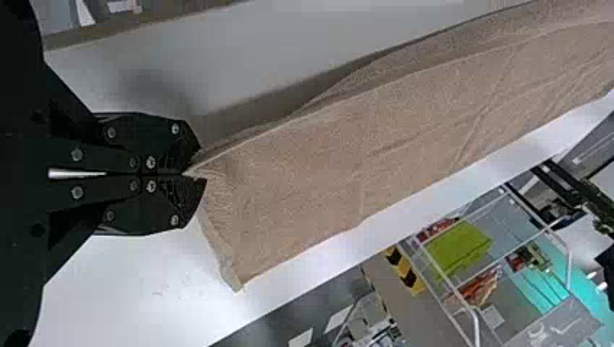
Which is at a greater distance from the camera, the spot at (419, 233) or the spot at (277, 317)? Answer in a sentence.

The spot at (277, 317) is the more distant one.

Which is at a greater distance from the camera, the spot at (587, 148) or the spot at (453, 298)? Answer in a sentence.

The spot at (587, 148) is the more distant one.

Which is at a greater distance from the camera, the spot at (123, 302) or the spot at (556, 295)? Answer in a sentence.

The spot at (556, 295) is the more distant one.

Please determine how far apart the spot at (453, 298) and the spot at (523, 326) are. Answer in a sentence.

My estimate is 3.0 feet.

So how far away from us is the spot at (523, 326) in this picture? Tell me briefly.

Roughly 7.0 feet from the viewpoint.

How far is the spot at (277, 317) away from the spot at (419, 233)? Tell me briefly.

Looks like 9.1 feet.

